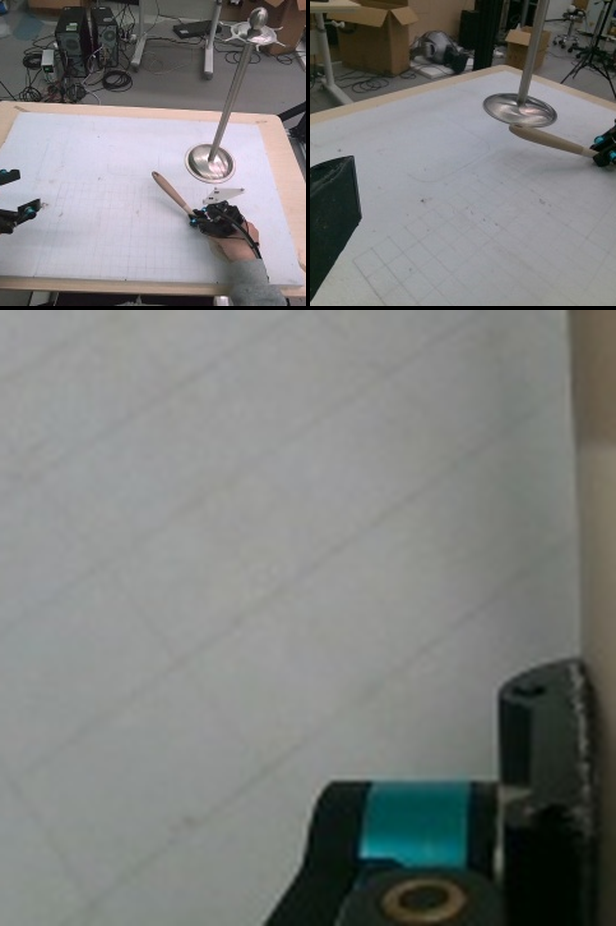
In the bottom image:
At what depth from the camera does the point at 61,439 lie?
0.509 ft

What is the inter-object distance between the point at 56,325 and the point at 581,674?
0.11m

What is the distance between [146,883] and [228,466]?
5.9 cm

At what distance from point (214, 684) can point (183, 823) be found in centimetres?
1.8

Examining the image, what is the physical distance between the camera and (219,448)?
147mm

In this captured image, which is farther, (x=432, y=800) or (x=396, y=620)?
(x=396, y=620)

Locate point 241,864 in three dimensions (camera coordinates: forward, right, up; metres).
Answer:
(0.115, -0.007, -0.028)

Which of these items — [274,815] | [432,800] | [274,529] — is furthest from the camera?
[274,529]

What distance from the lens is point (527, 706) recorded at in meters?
0.09

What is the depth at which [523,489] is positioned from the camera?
5.17 inches

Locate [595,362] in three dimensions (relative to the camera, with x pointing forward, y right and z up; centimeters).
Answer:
(8.6, 2.5, 2.3)

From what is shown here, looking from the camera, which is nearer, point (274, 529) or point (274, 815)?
point (274, 815)

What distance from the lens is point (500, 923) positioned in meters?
0.06

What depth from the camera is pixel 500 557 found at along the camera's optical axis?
127mm

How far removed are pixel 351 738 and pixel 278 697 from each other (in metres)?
0.01

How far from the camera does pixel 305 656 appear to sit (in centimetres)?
12.7

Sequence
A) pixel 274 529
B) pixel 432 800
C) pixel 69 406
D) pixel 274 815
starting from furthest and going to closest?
pixel 69 406, pixel 274 529, pixel 274 815, pixel 432 800

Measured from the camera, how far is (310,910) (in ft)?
0.25

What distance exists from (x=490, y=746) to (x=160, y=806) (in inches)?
1.55

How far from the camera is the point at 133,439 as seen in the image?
152 millimetres

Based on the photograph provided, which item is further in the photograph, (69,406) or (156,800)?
(69,406)

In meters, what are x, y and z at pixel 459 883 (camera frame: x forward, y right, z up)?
(0.066, 0.010, -0.018)
